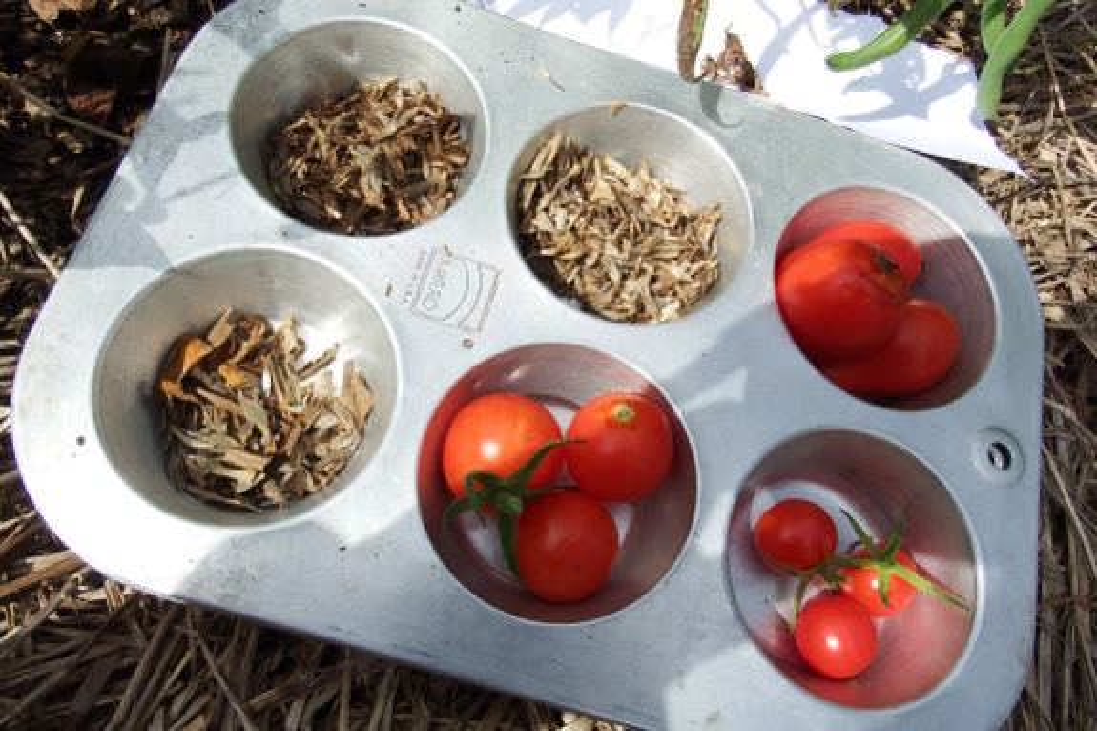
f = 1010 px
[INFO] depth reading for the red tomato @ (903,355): 269 mm.
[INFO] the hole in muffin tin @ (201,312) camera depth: 282 mm.
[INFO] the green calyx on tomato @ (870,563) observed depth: 242 mm.
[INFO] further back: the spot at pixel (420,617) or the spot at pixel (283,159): The spot at pixel (283,159).
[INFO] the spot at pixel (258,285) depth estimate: 286 mm.
